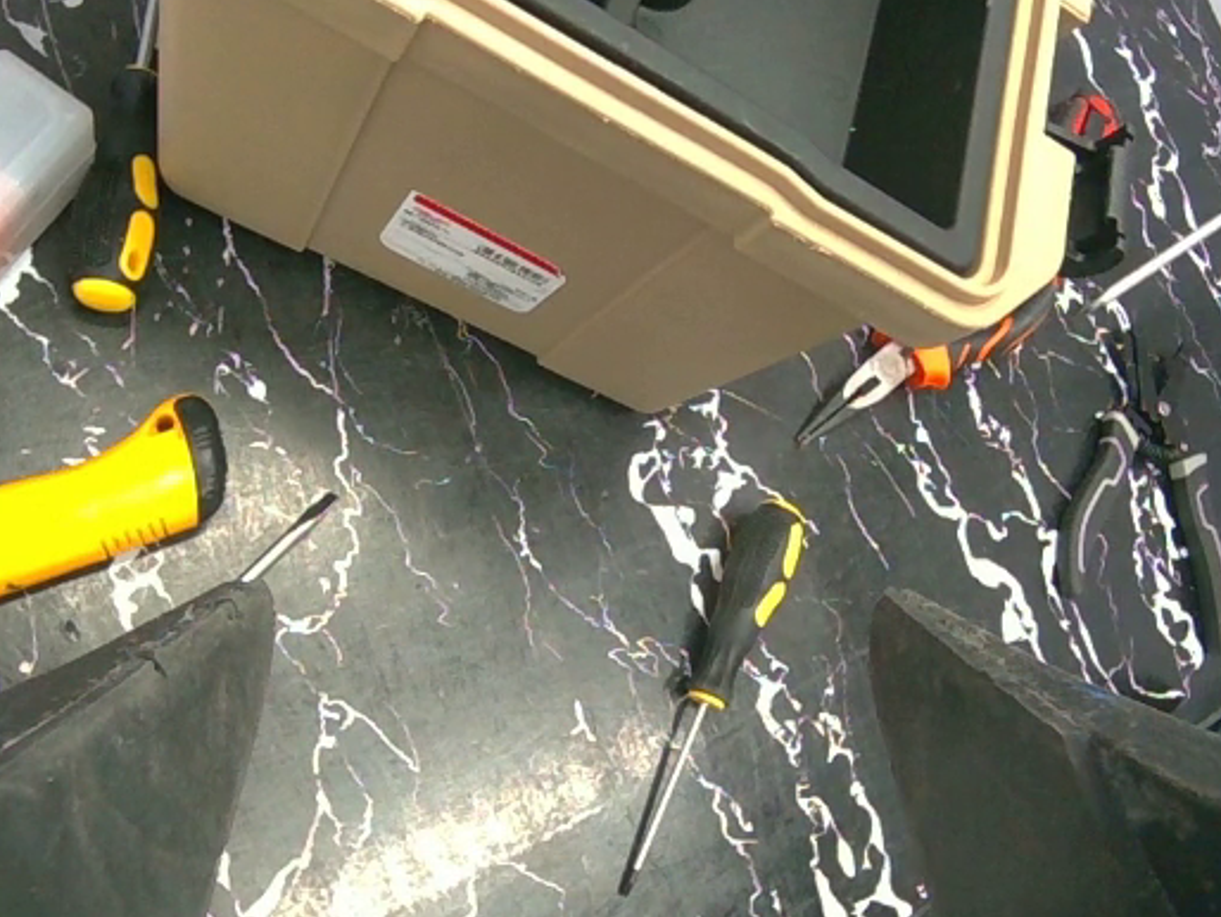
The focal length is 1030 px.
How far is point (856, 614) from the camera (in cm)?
43.5
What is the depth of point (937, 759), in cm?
12.1
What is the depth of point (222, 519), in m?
0.334
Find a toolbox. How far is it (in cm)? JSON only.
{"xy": [709, 179], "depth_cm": 22.9}
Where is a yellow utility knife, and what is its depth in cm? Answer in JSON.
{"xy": [36, 528], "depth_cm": 29.2}
